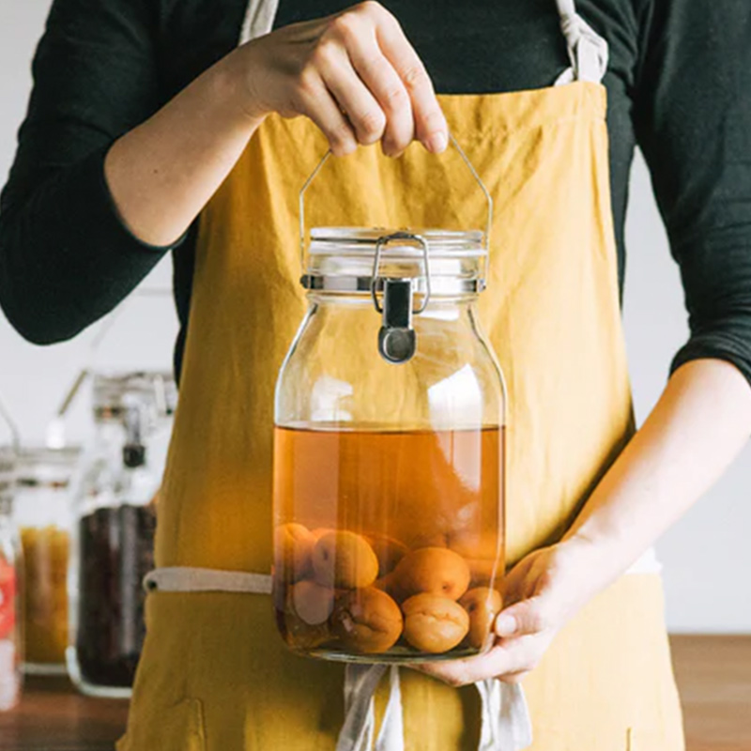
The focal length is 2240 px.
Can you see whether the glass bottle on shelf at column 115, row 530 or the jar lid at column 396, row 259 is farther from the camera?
Farther: the glass bottle on shelf

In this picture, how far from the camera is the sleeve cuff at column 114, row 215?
1.14 meters from the camera.

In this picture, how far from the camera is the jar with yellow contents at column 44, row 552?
About 1.80 meters.

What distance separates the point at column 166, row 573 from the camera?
The camera is 1.24 meters from the point at column 166, row 573.

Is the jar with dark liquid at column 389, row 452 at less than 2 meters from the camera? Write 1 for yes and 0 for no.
1

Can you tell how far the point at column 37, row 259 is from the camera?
Its depth is about 1.19 meters.

